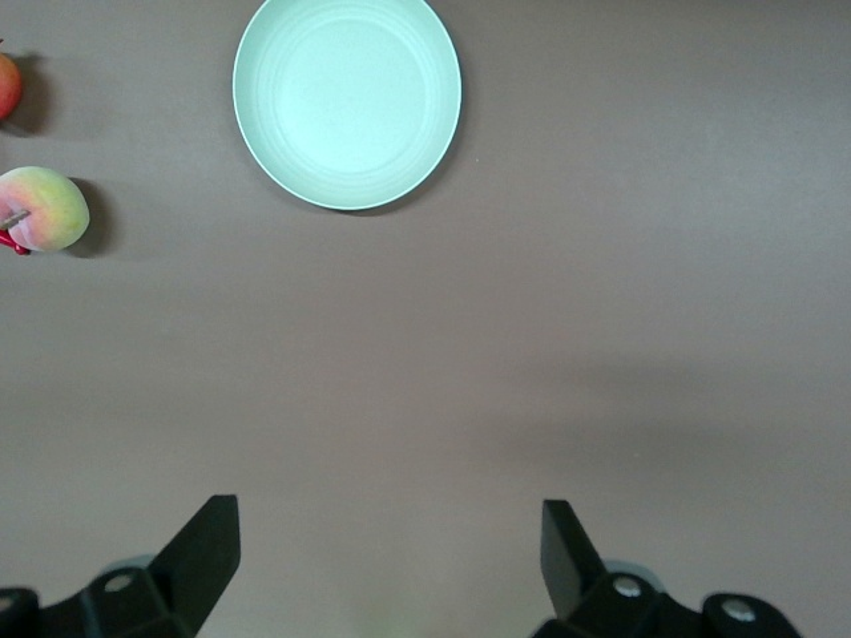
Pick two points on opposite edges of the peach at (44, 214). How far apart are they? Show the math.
Real size ≈ 8.0 cm
Endpoints: (44, 168), (44, 250)
Apparent size = 250 - 168 = 82 px
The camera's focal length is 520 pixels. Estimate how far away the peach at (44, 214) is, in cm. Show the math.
Distance from the camera = focal length · real size / apparent size = 520 · 8.0 / 82 = 50.7 cm
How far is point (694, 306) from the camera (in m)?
0.554
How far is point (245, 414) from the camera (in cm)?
58.7
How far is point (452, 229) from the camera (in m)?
0.547
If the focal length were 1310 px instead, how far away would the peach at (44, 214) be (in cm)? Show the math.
Distance from the camera = focal length · real size / apparent size = 1310 · 8.0 / 82 = 127.8 cm
